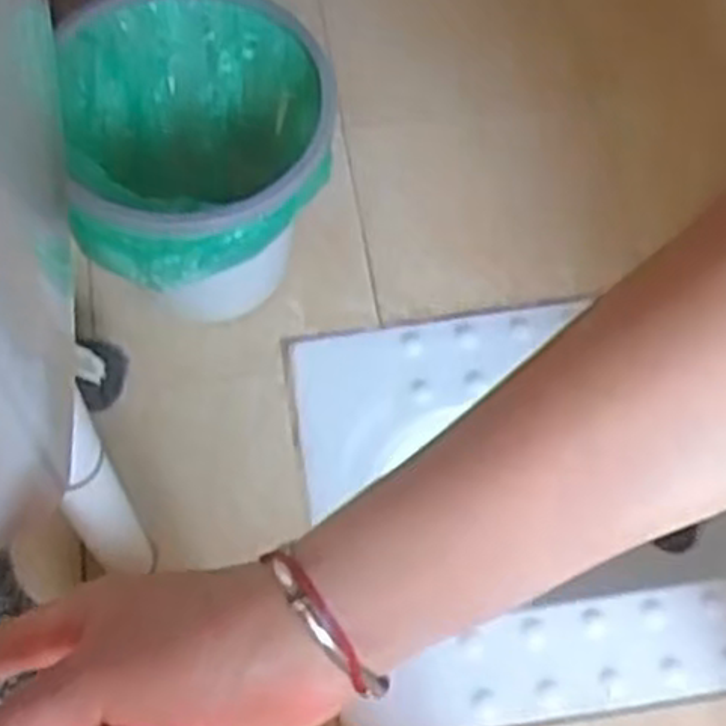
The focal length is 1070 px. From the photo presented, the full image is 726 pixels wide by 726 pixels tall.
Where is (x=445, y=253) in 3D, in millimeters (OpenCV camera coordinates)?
(90, -120, 1180)

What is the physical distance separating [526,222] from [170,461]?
0.51 meters

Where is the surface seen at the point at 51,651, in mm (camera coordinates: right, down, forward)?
(-105, 97, 364)

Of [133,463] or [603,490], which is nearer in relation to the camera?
[603,490]

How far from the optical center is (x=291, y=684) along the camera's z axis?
32.0 centimetres

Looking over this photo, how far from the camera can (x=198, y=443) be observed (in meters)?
1.06

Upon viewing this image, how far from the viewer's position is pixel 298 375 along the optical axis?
1111 mm

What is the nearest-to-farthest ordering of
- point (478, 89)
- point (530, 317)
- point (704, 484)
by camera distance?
1. point (704, 484)
2. point (530, 317)
3. point (478, 89)

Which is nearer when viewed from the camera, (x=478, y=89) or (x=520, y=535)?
(x=520, y=535)

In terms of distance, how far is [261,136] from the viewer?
1073 millimetres

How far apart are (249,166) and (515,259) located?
1.065 ft

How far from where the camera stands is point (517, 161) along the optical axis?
1323 millimetres

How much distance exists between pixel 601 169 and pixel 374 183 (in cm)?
32.2

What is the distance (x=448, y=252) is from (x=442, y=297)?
53 millimetres

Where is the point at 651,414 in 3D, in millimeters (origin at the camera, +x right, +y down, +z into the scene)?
(78, 14, 289)

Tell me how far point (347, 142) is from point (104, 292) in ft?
1.10

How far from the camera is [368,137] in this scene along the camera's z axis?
1257 mm

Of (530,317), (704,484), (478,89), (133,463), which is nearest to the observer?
(704,484)

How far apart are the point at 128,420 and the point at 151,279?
0.633 feet

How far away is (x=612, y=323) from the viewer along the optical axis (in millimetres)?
295

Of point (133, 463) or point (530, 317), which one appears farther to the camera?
point (530, 317)

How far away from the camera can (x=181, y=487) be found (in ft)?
3.40

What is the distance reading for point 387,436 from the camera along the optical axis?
1.09 metres
